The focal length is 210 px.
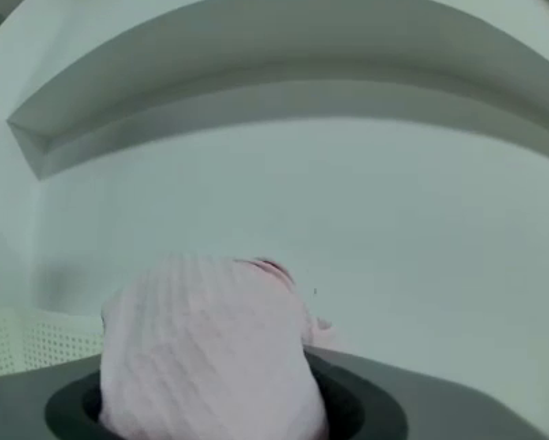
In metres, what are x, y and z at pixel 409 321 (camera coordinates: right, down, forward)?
(0.217, 0.148, 0.286)

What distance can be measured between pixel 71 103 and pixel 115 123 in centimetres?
14.5

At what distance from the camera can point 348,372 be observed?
0.232 ft

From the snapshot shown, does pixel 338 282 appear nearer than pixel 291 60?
Yes

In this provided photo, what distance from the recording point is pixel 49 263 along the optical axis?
0.314m

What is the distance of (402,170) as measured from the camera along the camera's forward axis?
34.1cm

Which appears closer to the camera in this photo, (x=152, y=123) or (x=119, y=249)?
(x=119, y=249)

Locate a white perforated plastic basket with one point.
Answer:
[19, 338]

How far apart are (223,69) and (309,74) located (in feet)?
0.577

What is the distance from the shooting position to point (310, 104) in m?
0.372

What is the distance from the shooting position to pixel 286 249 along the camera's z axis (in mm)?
316

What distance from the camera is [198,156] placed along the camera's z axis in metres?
0.356

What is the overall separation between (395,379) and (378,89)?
473 mm

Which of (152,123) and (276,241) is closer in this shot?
(276,241)

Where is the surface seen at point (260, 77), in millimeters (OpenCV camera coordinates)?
(-16, -292, 390)

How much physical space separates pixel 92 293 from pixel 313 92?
59.7cm

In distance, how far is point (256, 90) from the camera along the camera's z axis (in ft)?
1.257

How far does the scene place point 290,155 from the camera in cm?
35.1
